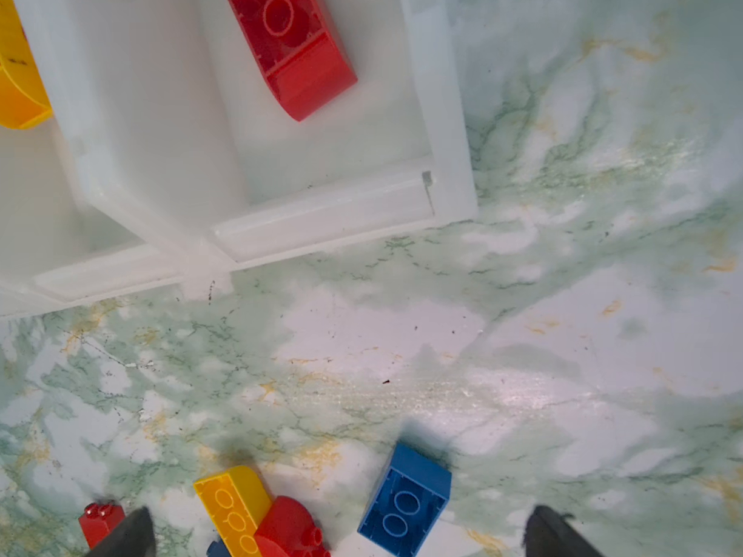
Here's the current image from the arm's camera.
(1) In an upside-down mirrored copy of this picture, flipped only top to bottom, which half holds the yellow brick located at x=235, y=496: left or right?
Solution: left
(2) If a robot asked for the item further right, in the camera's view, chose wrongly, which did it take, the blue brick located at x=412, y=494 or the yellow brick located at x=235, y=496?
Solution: the yellow brick
